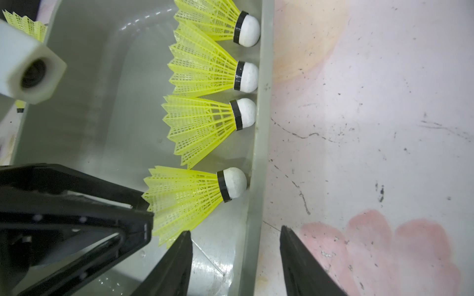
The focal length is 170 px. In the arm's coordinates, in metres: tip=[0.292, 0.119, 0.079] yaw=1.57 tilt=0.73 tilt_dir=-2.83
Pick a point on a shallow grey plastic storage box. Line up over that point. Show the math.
Shallow grey plastic storage box: pixel (97, 130)
Spot straight below the gripper: (253, 218)
Error right in the picture ≈ -0.209 m
Error up in the picture ≈ 0.095 m
Picture right, in the arm's axes = (cos(yaw), sin(yaw)) = (cos(1.57), sin(1.57)) = (0.001, 1.000)
Picture up, in the arm's axes = (-sin(yaw), cos(yaw)) = (-1.000, 0.001)
Move = error right · picture right + error up · picture up = -0.209 · (0.001, 1.000) + 0.095 · (-1.000, 0.001) = (-0.095, -0.209) m
Goal = tip + move = (0.292, 0.119) + (-0.095, -0.209) = (0.197, -0.090) m
Length of the move = √((-0.095)² + (-0.209)²) = 0.230 m
Already lined up (within 0.02 m)? 0.230 ≥ 0.02, so no
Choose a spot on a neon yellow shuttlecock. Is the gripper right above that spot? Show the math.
Neon yellow shuttlecock: pixel (185, 194)
Spot straight below the gripper: (253, 218)
Error right in the picture ≈ -0.050 m
Error up in the picture ≈ 0.021 m
Picture right, in the arm's axes = (cos(yaw), sin(yaw)) = (cos(1.57), sin(1.57)) = (0.001, 1.000)
Picture up, in the arm's axes = (-sin(yaw), cos(yaw)) = (-1.000, 0.001)
Move = error right · picture right + error up · picture up = -0.050 · (0.001, 1.000) + 0.021 · (-1.000, 0.001) = (-0.021, -0.050) m
Goal = tip + move = (0.292, 0.119) + (-0.021, -0.050) = (0.271, 0.069) m
Length of the move = √((-0.021)² + (-0.050)²) = 0.054 m
Lined up (within 0.02 m)? 0.054 ≥ 0.02, so no
